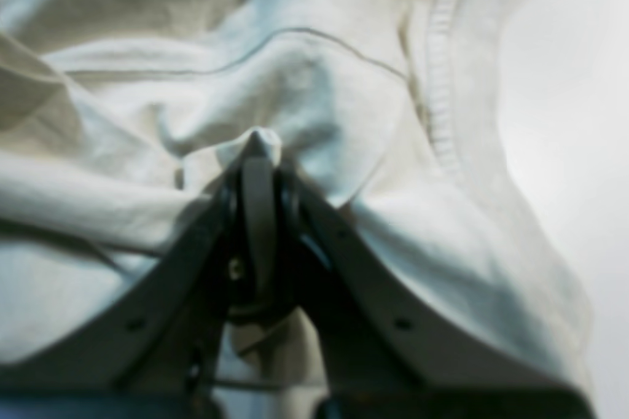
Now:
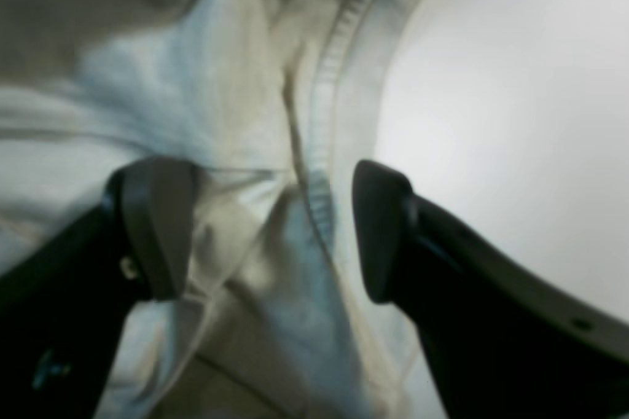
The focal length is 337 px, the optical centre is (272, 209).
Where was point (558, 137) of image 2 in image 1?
out of view
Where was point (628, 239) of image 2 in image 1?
out of view
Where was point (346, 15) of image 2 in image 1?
out of view
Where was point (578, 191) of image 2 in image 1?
out of view
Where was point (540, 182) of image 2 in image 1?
out of view
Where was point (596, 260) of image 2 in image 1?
out of view
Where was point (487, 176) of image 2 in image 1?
out of view
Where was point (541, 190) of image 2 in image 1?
out of view
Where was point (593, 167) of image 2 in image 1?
out of view
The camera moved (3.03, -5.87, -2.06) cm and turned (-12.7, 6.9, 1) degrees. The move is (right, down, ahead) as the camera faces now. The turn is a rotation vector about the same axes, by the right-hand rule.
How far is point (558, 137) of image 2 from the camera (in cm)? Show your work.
Same point in image 1: out of view, so can't triangulate
Depth ≈ 15.0 cm
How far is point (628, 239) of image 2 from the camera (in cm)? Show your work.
Same point in image 1: out of view, so can't triangulate
Depth ≈ 15.3 cm
